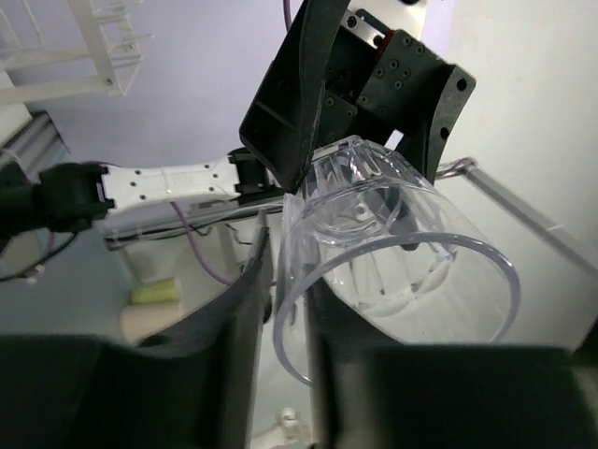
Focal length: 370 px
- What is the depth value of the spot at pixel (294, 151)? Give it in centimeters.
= 16.7
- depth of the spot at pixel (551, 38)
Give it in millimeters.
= 919
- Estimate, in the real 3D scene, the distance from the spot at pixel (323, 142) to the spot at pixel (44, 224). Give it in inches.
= 17.4
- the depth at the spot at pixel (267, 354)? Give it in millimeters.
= 1377
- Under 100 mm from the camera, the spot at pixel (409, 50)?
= No.
